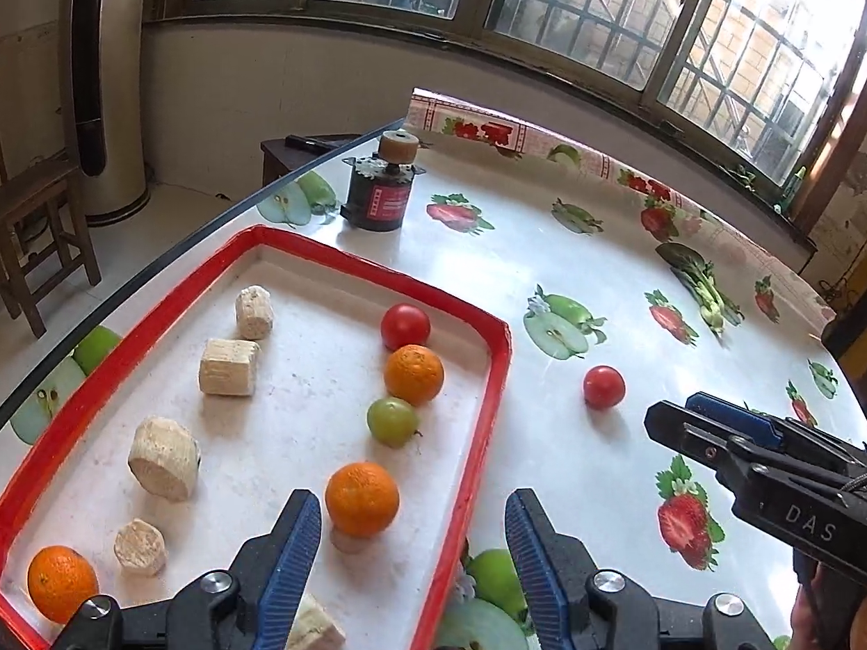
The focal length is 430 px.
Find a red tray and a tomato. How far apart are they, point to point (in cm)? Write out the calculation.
Red tray: pixel (488, 409), depth ≈ 24.8 cm
Tomato: pixel (407, 325), depth ≈ 27.1 cm
Difference across the image ≈ 7.1 cm
Depth difference = 27.1 - 24.8 = 2.3 cm
Straight-line distance = √(difference across the image² + depth difference²) = √(7.1² + 2.3²) = 7.5 cm
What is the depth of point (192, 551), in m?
0.175
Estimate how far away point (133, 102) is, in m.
1.196
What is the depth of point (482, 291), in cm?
35.9
